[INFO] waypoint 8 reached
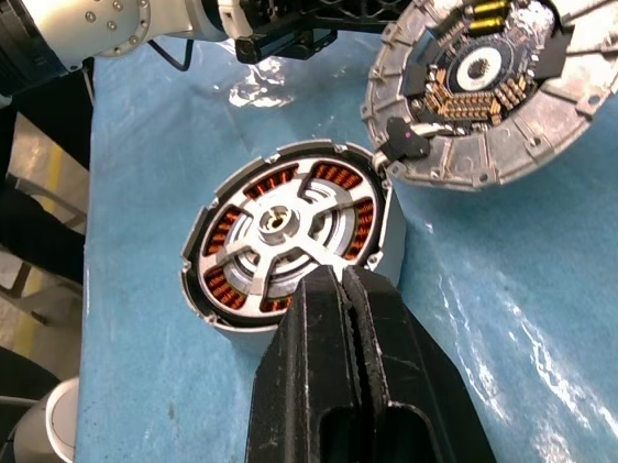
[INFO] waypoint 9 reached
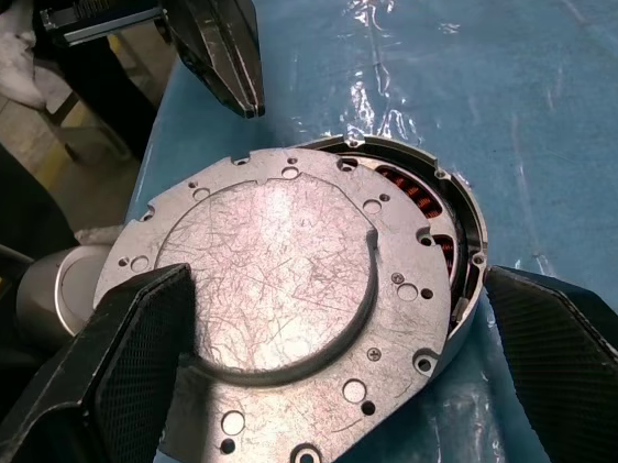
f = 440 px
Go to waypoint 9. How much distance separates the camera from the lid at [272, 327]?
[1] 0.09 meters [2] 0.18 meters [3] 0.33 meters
[1] 0.09 meters
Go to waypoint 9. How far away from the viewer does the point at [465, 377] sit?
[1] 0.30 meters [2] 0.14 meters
[2] 0.14 meters
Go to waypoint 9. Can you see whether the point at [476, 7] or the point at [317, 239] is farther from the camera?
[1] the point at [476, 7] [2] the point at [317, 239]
[1] the point at [476, 7]
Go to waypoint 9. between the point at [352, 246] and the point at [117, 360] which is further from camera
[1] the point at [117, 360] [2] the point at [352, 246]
[2] the point at [352, 246]
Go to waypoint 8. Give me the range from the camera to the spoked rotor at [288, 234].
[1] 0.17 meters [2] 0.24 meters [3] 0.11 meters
[1] 0.17 meters
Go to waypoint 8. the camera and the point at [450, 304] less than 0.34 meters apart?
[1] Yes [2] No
[1] Yes
